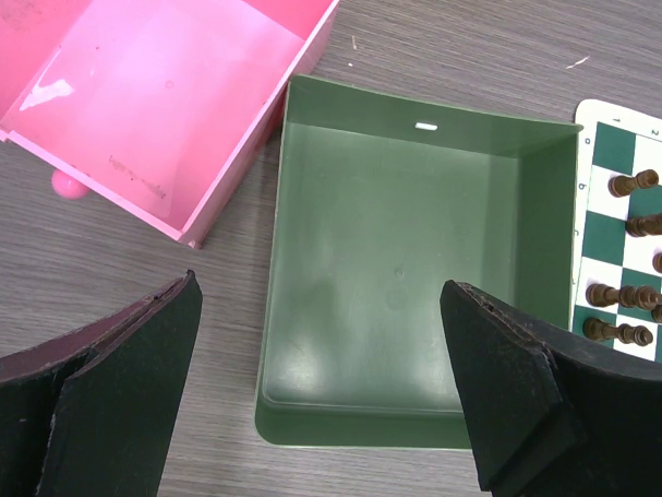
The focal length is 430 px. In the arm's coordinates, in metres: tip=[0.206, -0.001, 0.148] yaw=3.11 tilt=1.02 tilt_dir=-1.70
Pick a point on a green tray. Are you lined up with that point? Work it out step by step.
Green tray: pixel (408, 196)
Going straight down, the gripper lands at: (290, 291)
Error right in the image ≈ 0.083 m
Error up in the image ≈ 0.068 m
Image right, in the arm's axes = (cos(yaw), sin(yaw)) = (cos(3.11), sin(3.11)) = (-1.000, 0.032)
Image up, in the arm's axes = (-sin(yaw), cos(yaw)) = (-0.032, -1.000)
Move = error right · image right + error up · image up = 0.083 · (-1.000, 0.032) + 0.068 · (-0.032, -1.000) = (-0.085, -0.065) m
New position = tip + move = (0.206, -0.001) + (-0.085, -0.065) = (0.121, -0.066) m
Distance to move = √((-0.085)² + (-0.065)²) = 0.107 m
Lined up (within 0.02 m)? 0.107 ≥ 0.02, so no
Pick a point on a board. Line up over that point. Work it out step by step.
Board: pixel (623, 141)
Going straight down, the gripper lands at: (290, 291)
Error right in the image ≈ 0.266 m
Error up in the image ≈ 0.120 m
Image right, in the arm's axes = (cos(yaw), sin(yaw)) = (cos(3.11), sin(3.11)) = (-1.000, 0.032)
Image up, in the arm's axes = (-sin(yaw), cos(yaw)) = (-0.032, -1.000)
Move = error right · image right + error up · image up = 0.266 · (-1.000, 0.032) + 0.120 · (-0.032, -1.000) = (-0.270, -0.111) m
New position = tip + move = (0.206, -0.001) + (-0.270, -0.111) = (-0.064, -0.112) m
Distance to move = √((-0.270)² + (-0.111)²) = 0.292 m
Lined up already (within 0.02 m)? 0.292 ≥ 0.02, so no
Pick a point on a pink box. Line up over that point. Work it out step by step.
Pink box: pixel (141, 81)
Going straight down, the gripper lands at: (290, 291)
Error right in the image ≈ -0.101 m
Error up in the image ≈ 0.139 m
Image right, in the arm's axes = (cos(yaw), sin(yaw)) = (cos(3.11), sin(3.11)) = (-1.000, 0.032)
Image up, in the arm's axes = (-sin(yaw), cos(yaw)) = (-0.032, -1.000)
Move = error right · image right + error up · image up = -0.101 · (-1.000, 0.032) + 0.139 · (-0.032, -1.000) = (0.097, -0.142) m
New position = tip + move = (0.206, -0.001) + (0.097, -0.142) = (0.303, -0.143) m
Distance to move = √(0.097² + (-0.142)²) = 0.172 m
Lined up already (within 0.02 m)? 0.172 ≥ 0.02, so no
